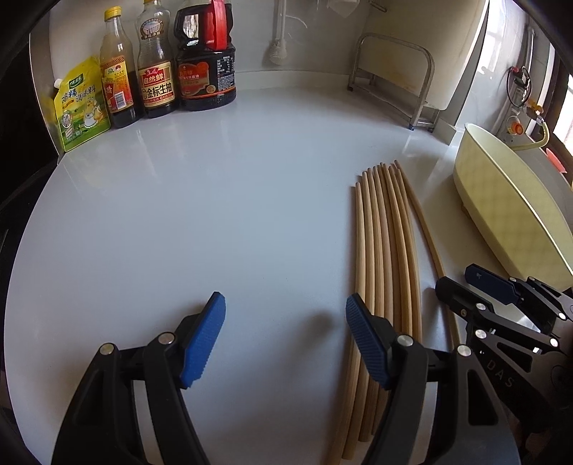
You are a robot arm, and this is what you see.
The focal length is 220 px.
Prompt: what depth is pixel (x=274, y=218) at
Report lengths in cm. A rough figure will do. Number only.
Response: 17

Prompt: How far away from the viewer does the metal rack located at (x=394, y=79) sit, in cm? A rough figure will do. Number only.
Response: 31

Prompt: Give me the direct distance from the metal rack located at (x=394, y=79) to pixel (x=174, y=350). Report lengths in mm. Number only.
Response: 508

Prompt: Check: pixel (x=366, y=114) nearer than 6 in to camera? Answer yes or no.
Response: No

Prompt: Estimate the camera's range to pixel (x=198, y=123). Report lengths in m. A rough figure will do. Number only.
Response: 0.27

